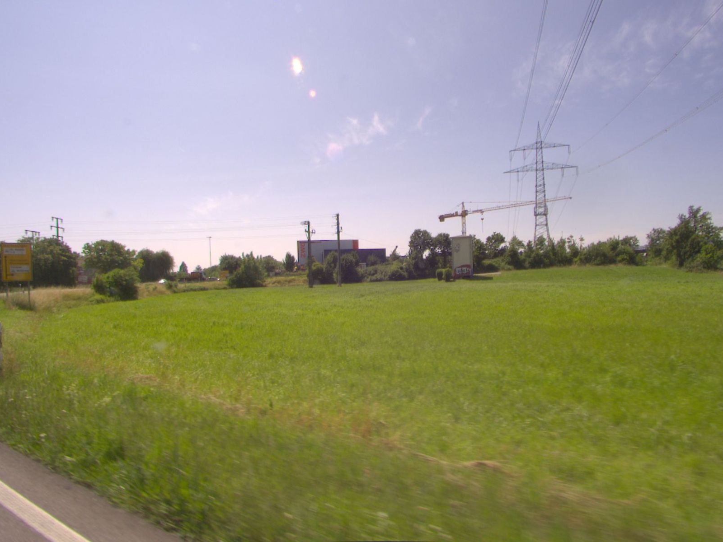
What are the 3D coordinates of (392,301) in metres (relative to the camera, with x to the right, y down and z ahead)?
(2.64, 2.50, 37.31)

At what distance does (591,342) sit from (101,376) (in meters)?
13.3

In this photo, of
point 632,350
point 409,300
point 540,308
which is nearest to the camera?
point 632,350

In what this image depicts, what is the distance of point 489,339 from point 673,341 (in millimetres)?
5656

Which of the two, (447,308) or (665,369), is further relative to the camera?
(447,308)

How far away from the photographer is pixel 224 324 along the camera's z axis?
23164 millimetres

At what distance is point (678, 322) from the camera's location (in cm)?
1712

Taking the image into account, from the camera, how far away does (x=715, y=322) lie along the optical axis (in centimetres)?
1656

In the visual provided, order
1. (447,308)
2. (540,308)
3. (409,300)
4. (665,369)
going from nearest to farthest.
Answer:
(665,369), (540,308), (447,308), (409,300)

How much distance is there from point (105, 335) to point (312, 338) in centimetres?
966

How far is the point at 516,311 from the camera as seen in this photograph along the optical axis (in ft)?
80.6

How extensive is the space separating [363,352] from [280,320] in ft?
33.0

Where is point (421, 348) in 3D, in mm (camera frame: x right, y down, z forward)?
(1806, 2227, 13209)

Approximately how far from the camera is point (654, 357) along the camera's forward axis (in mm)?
10906

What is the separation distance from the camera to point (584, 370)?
999cm

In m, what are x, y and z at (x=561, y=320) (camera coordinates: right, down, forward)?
(9.44, 2.21, 20.39)

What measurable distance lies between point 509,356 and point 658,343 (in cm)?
521

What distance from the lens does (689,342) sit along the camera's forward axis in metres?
13.1

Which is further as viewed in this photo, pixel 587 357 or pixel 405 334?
pixel 405 334

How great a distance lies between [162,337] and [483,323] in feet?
45.8

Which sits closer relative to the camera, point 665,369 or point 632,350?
point 665,369

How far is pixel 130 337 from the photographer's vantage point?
1952 centimetres

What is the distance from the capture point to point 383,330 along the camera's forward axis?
62.5 ft
